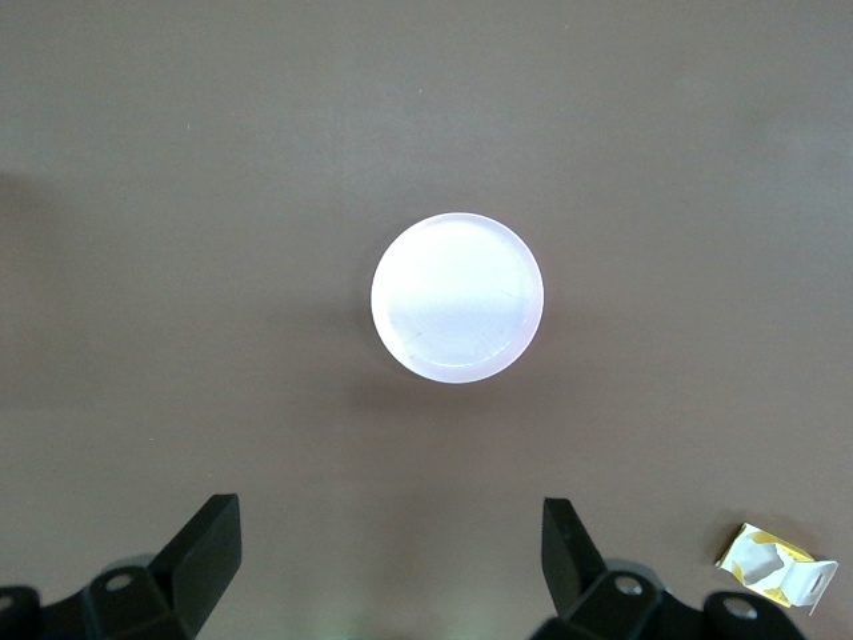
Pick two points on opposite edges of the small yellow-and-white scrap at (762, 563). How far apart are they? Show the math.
True span ~ 13.0 cm
Opposite edges: (726, 548), (824, 590)
Span in pixels = sqrt((824 - 726)**2 + (590 - 548)**2) = 107 px
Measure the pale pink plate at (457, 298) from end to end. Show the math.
True span ~ 18.6 cm
Opposite edges: (371, 298), (543, 298)
Span in pixels = 543 - 371 = 172 px
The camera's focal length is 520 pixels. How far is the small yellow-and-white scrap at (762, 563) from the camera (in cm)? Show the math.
Depth = focal length * true span / span in pixels = 520 * 13.0 / 107 = 63.2 cm
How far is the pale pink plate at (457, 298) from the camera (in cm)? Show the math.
Depth = focal length * true span / span in pixels = 520 * 18.6 / 172 = 56.2 cm
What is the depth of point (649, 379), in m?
0.599
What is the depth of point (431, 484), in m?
0.617
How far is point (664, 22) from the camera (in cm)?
52.1
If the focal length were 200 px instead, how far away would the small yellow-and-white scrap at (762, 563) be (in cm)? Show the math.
Depth = focal length * true span / span in pixels = 200 * 13.0 / 107 = 24.3 cm
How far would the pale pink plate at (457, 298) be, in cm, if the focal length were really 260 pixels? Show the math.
Depth = focal length * true span / span in pixels = 260 * 18.6 / 172 = 28.1 cm
